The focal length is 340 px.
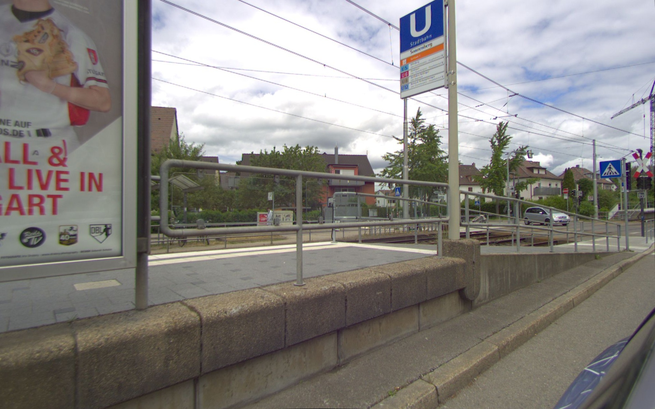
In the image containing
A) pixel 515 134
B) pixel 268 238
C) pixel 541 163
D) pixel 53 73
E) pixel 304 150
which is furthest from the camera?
pixel 541 163

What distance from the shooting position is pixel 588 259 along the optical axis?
818cm

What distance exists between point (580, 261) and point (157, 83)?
29.8ft

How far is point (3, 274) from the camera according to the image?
7.93m

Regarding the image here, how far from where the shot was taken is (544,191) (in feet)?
203

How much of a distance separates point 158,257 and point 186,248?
2.41 meters

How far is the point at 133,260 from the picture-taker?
31.8ft

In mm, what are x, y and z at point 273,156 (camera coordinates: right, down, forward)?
(-4975, -4253, 33665)

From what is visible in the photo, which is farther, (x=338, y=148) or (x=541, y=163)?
(x=541, y=163)

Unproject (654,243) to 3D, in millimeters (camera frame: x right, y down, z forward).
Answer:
(12896, 1592, 13193)

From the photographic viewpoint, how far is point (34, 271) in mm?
8263

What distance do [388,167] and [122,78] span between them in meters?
35.4

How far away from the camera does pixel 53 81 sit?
170 cm

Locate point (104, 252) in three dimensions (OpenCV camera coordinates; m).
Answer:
(-7.54, 1.72, 11.69)

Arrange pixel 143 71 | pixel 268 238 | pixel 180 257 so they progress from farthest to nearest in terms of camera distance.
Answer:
pixel 268 238 > pixel 180 257 > pixel 143 71

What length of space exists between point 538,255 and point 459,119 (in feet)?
10.5

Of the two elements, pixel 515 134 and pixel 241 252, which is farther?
pixel 515 134

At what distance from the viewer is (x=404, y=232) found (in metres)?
18.9

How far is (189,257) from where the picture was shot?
1073 cm

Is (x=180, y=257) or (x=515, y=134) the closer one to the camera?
(x=180, y=257)

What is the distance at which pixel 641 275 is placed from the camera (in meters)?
7.30

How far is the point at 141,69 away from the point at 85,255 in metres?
11.2

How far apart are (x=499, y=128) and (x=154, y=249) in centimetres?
4793
